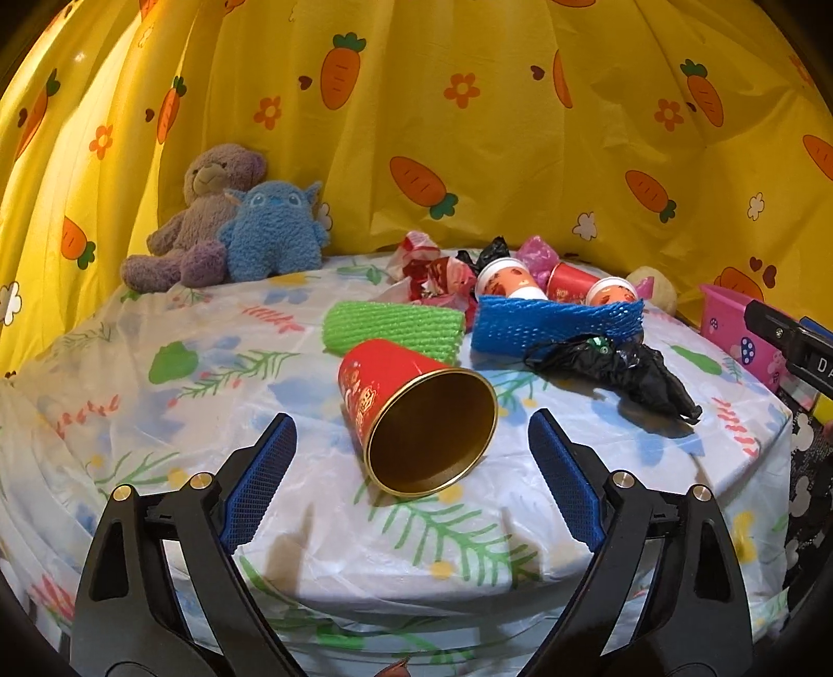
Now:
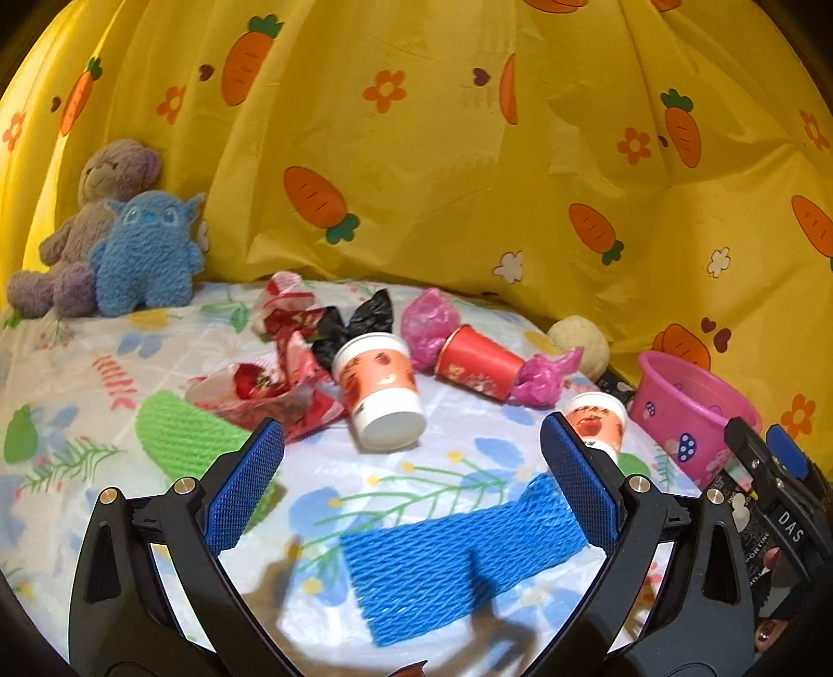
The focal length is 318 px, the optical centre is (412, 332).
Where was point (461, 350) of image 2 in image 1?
[563, 278]
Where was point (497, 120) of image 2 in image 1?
[557, 105]
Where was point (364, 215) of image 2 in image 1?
[461, 193]
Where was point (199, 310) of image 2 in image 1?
[335, 271]
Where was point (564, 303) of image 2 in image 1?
[634, 257]
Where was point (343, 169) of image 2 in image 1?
[438, 156]
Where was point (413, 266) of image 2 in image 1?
[507, 232]
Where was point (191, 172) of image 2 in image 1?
[304, 165]
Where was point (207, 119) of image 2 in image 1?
[313, 121]
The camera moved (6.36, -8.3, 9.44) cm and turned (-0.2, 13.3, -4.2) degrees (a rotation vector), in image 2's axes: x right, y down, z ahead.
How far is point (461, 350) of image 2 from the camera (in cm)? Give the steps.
Match in image 1: (563, 278)
Lens distortion: too large to triangulate
Estimated depth ~ 33.8 cm
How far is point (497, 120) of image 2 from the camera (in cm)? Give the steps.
Match in image 1: (557, 105)
Lens distortion: too large to triangulate
Estimated depth ~ 38.0 cm
